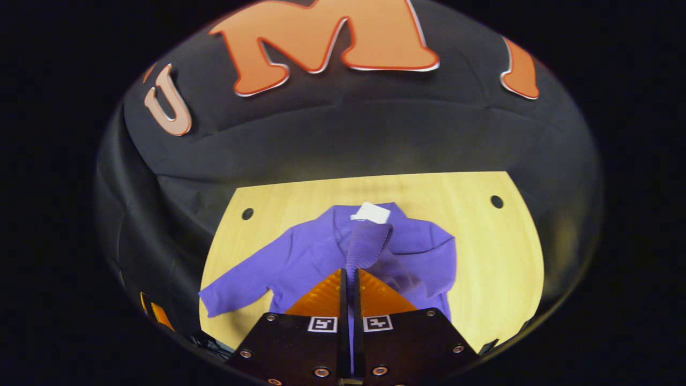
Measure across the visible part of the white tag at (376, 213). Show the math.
True span ≈ 8.7 cm
Edges: (357, 210), (389, 215)
Span in the image = √((389 − 357)² + (215 − 210)²) = 32 px
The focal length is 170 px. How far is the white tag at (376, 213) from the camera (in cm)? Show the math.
Depth = focal length × true span ÷ span in the image = 170 × 8.7 ÷ 32 = 46.2 cm
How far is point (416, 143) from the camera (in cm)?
37.6
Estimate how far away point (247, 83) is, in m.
0.209
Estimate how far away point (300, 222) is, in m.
0.483
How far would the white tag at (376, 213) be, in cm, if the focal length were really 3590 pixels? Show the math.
Depth = focal length × true span ÷ span in the image = 3590 × 8.7 ÷ 32 = 976.0 cm
